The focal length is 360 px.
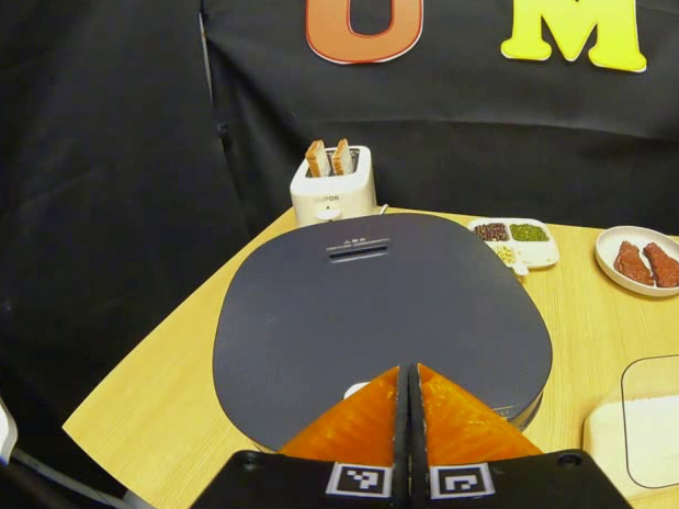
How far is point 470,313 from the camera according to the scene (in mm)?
183

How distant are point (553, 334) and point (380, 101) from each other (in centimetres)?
66.1

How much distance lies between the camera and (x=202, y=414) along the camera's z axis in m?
0.37

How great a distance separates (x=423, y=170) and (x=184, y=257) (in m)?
0.75

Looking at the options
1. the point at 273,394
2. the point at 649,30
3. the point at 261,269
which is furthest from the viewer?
the point at 649,30

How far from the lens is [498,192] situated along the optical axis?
0.78 meters

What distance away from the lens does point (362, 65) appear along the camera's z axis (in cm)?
69.5

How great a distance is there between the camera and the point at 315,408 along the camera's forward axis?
155 millimetres

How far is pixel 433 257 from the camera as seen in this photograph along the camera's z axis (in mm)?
227

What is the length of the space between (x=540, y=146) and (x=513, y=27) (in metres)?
0.33

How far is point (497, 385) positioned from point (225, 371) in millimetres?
143

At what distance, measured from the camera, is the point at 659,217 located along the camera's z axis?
63.4cm

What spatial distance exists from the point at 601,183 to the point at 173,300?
4.187 ft

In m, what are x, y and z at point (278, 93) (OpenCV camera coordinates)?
(-0.177, -0.450, 0.797)

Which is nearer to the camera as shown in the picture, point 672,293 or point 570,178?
point 672,293

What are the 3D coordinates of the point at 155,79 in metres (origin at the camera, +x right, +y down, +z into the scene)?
(-0.523, -0.485, 0.723)

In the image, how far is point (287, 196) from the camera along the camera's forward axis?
999 mm

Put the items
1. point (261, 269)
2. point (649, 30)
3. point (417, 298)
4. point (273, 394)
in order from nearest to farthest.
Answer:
point (273, 394), point (417, 298), point (261, 269), point (649, 30)

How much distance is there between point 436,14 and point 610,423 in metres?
0.87

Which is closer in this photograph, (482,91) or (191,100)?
(482,91)

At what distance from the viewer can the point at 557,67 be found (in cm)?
55.1

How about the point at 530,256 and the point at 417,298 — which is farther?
the point at 530,256

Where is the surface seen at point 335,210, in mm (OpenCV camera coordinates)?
(-8, -80, 557)
